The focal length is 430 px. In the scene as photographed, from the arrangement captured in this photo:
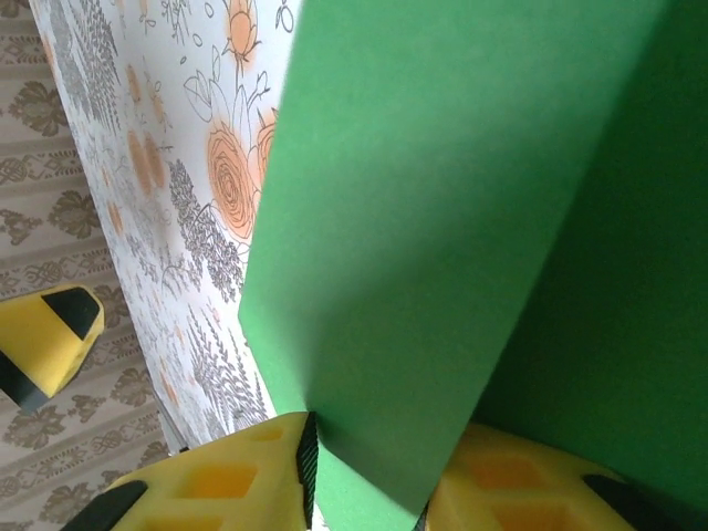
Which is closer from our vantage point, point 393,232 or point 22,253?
point 393,232

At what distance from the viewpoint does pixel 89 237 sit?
60.9cm

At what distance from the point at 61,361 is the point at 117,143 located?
162mm

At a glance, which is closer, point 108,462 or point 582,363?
point 582,363

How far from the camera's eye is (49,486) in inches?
24.87

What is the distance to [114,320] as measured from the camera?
647 mm

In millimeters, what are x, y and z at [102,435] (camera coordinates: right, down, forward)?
(-396, 264, 663)

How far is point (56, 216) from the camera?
581mm

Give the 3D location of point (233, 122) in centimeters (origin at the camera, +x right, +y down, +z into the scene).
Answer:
(-3.9, -4.5, 13.5)

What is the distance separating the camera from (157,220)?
0.889 ft

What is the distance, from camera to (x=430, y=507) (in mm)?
70

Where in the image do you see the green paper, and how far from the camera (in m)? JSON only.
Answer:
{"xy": [443, 221], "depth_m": 0.053}

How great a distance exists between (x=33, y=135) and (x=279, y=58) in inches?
24.16

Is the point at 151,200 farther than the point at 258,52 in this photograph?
Yes

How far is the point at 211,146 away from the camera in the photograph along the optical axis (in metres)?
0.157

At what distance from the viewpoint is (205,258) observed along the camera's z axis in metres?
0.208

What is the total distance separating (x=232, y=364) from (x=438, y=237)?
0.194 m

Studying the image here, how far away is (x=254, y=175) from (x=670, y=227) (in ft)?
0.367
